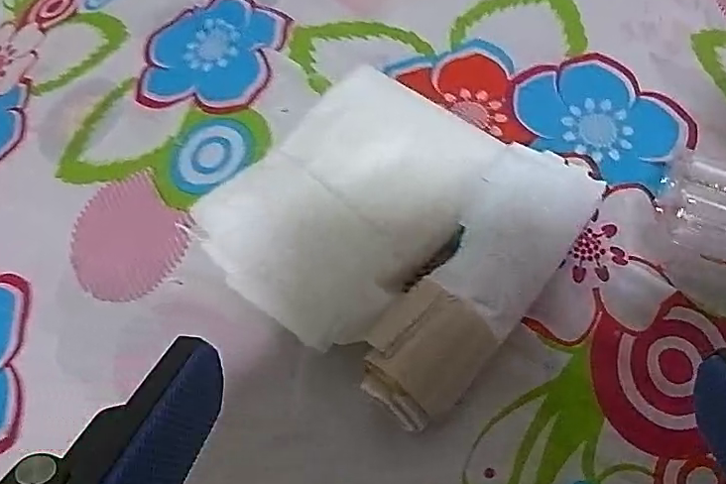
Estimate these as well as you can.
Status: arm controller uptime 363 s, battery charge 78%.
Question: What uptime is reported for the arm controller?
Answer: The reported uptime of the arm controller is 363 s.

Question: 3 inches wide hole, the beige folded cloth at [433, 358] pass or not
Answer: Yes

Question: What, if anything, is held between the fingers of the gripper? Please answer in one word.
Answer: Nothing

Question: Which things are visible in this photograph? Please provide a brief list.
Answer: Folded white material, beige roll, floral table covering, clear plastic object, gripper fingers

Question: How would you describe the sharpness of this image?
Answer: Somewhat soft, lacking fine detail

